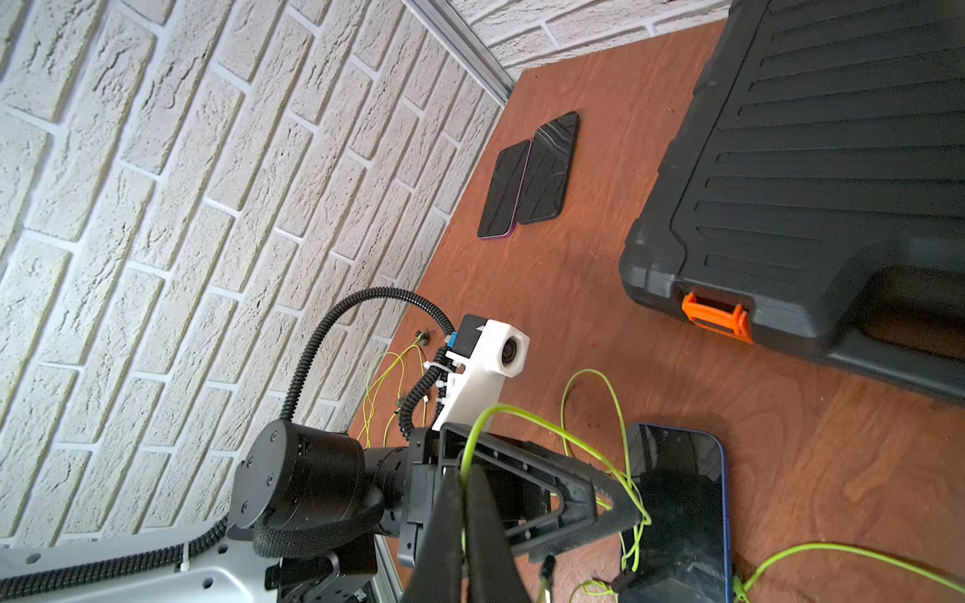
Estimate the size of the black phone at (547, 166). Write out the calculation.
Physical span ≈ 14.9 cm
Edge pixels: (537, 221), (557, 118)
Span in the image = √((557 − 537)² + (221 − 118)²) = 105 px
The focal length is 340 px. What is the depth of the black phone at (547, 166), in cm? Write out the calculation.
Depth = focal length × physical span ÷ span in the image = 340 × 14.9 ÷ 105 = 48.2 cm
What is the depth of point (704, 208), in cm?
22.4
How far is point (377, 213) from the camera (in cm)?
61.6
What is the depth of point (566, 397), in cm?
33.5
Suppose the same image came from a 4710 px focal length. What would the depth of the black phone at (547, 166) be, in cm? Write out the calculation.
Depth = focal length × physical span ÷ span in the image = 4710 × 14.9 ÷ 105 = 668.4 cm
